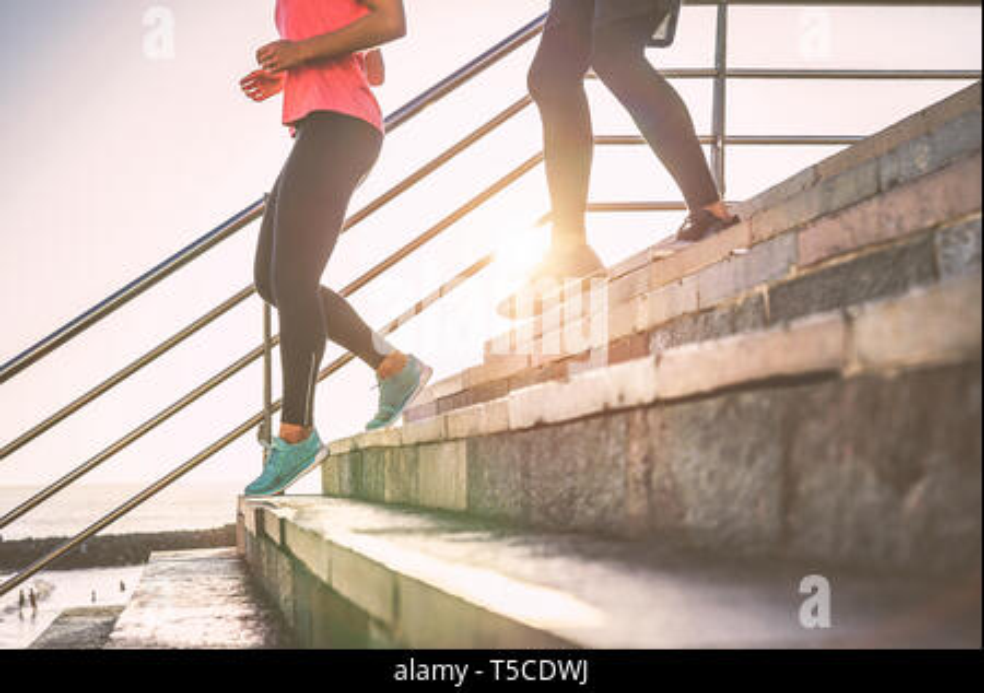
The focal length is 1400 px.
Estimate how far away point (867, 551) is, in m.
2.016
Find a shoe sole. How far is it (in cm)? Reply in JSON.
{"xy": [298, 477], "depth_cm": 337.7}
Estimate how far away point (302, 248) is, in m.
3.194
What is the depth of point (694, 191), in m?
3.421
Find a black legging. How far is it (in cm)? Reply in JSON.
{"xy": [311, 250], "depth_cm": 319.9}
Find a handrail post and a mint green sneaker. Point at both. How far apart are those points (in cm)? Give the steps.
Handrail post: pixel (267, 379), depth ≈ 425.2 cm
Mint green sneaker: pixel (287, 464), depth ≈ 334.1 cm
Offset in the image plane ≈ 26.4 cm
Depth offset = 425.2 - 334.1 = 91.1 cm
Straight-line distance = √(offset in the image plane² + depth offset²) = √(26.4² + 91.1²) = 94.8 cm
